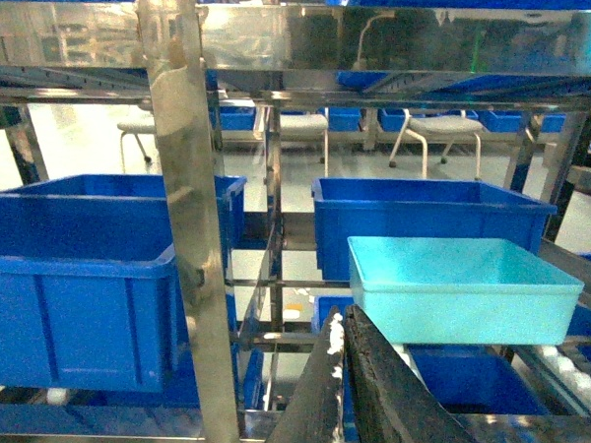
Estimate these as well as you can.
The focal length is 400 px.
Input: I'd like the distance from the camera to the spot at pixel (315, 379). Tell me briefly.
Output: The z-distance from the camera to the spot at pixel (315, 379) is 7.2 cm.
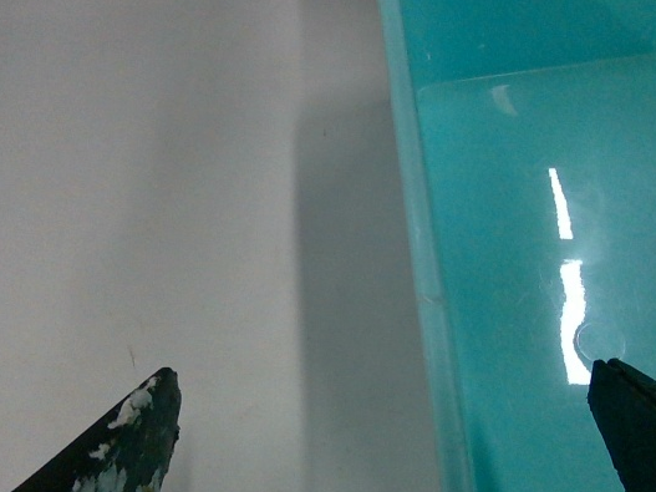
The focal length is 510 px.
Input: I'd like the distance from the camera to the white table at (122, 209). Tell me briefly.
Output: The z-distance from the camera to the white table at (122, 209) is 21.4 cm.
